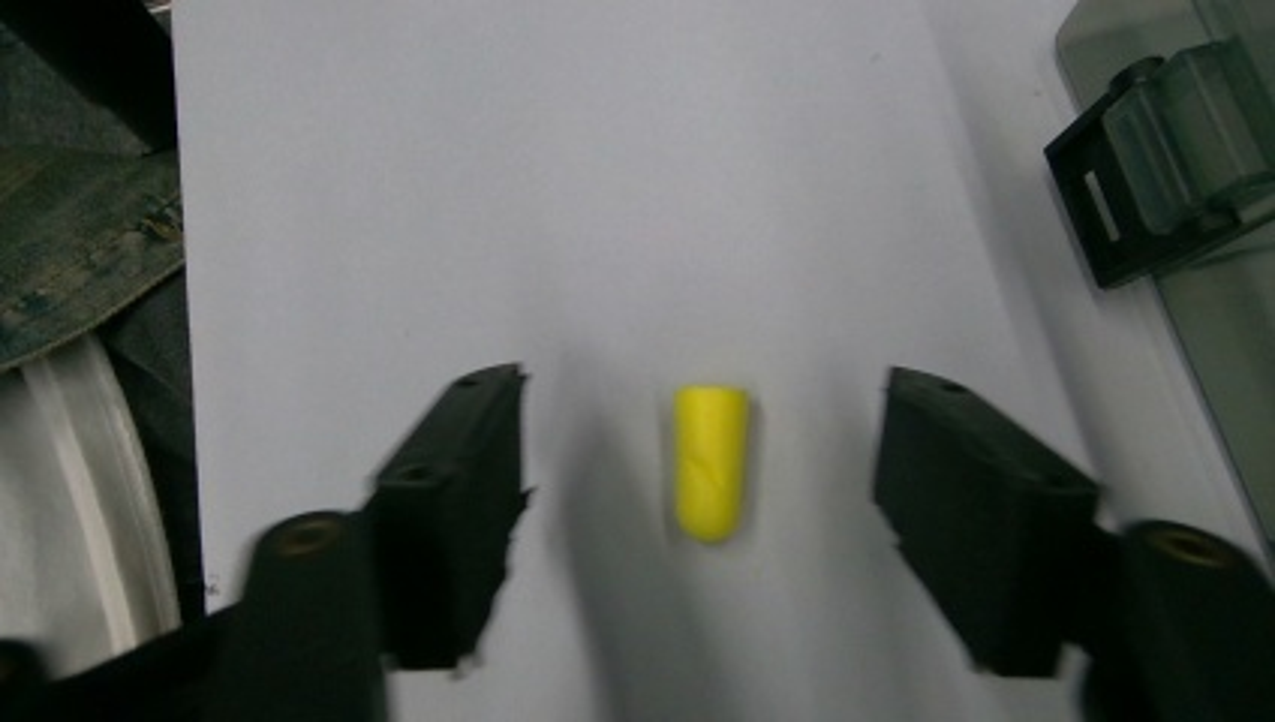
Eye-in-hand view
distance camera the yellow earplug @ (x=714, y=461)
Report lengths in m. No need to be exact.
0.11
